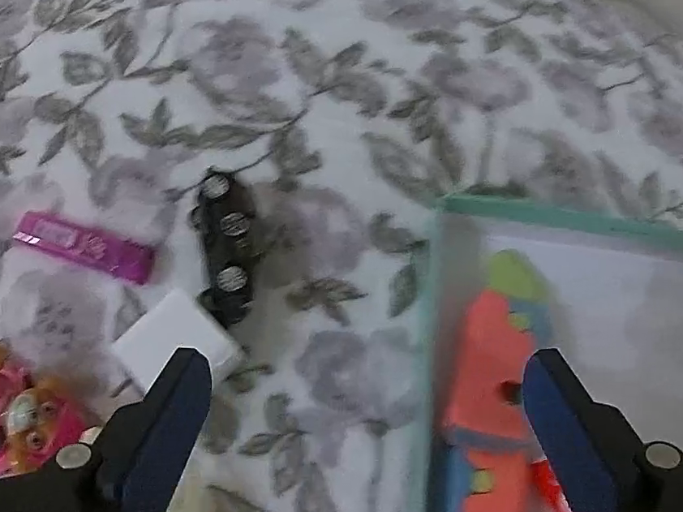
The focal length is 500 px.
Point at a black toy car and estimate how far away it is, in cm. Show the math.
Pixel: (224, 214)
Endpoints: (202, 250), (258, 243)
Apparent size = √((258 − 202)² + (250 − 243)²) = 56 px
True size ≈ 2.5 cm
Depth = focal length × true size / apparent size = 500 × 2.5 / 56 = 22.3 cm
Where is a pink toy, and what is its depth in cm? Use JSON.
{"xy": [92, 247], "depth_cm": 21.4}
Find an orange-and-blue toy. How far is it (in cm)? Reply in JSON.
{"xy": [485, 438], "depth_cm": 17.6}
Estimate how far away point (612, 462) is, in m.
0.070
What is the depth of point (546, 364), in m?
0.100
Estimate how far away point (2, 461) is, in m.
0.161
